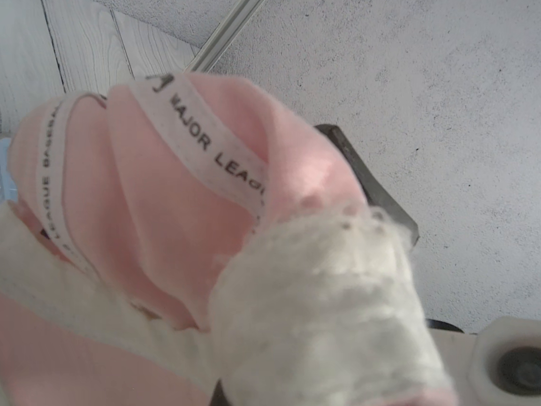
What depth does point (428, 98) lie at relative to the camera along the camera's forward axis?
2.034 ft

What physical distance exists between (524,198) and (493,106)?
16.0 cm

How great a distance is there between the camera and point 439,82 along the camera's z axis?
2.000ft

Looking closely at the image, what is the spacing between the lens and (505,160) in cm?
60.2

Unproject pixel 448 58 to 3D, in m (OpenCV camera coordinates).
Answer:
(0.308, -0.238, 0.599)

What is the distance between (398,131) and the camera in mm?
645

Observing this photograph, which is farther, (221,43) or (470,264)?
(221,43)

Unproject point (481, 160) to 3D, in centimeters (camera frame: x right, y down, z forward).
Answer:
(37.0, -7.1, 61.3)

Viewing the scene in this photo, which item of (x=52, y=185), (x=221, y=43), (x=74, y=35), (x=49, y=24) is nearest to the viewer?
(x=52, y=185)

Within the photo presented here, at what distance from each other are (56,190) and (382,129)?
636 mm

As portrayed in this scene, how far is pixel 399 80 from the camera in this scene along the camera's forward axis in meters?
0.628

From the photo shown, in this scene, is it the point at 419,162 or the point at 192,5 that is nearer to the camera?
the point at 192,5

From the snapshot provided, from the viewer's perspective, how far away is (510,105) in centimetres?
58.5

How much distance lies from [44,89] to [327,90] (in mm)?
516

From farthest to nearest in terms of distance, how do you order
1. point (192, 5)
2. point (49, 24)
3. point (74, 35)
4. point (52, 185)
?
point (192, 5), point (74, 35), point (49, 24), point (52, 185)

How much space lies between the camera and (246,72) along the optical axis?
71.2 cm

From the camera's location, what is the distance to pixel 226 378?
70 mm

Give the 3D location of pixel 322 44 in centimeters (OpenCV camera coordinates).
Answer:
(10.1, -29.5, 65.6)

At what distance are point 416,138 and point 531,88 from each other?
0.576 feet

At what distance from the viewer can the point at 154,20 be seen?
1.810 feet

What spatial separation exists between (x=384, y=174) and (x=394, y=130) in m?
0.082

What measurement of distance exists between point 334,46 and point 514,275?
0.522 metres

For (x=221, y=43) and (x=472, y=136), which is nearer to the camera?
(x=472, y=136)
